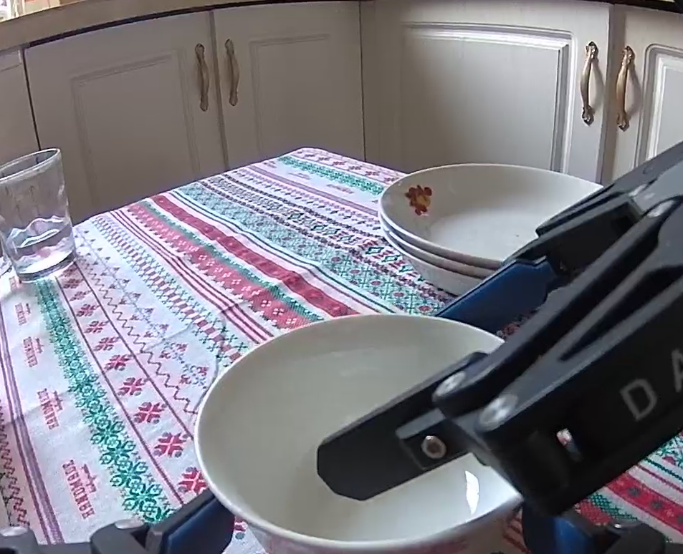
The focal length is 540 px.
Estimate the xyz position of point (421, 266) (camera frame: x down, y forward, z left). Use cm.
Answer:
(-0.6, 30.3, -4.5)

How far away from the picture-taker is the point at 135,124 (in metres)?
0.969

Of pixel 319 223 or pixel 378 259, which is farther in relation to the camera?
pixel 319 223

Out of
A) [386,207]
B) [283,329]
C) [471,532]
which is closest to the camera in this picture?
[471,532]

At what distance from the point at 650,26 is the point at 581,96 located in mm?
180

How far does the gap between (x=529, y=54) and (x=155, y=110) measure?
70.3cm

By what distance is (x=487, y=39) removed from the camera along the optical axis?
0.922 metres

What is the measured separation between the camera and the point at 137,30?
2.933 feet

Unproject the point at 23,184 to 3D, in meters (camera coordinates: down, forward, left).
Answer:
(-0.084, 0.369, 0.253)

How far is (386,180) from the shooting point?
53.0 centimetres

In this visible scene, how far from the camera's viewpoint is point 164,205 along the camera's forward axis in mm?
531

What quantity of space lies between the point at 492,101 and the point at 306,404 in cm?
92.7

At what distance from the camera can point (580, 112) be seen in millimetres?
819

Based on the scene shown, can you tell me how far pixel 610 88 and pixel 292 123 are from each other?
684 mm

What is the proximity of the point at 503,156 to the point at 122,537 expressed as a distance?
1.014 m

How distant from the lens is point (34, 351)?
307 millimetres

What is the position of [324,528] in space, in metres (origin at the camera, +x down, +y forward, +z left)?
(0.082, 0.161, 0.007)

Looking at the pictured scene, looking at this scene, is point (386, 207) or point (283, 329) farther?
point (386, 207)

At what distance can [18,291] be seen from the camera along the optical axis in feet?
1.297

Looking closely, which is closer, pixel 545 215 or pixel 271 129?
pixel 545 215

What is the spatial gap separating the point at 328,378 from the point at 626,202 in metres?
0.118

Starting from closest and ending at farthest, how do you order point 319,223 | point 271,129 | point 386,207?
point 386,207, point 319,223, point 271,129

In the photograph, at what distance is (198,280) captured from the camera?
1.208ft
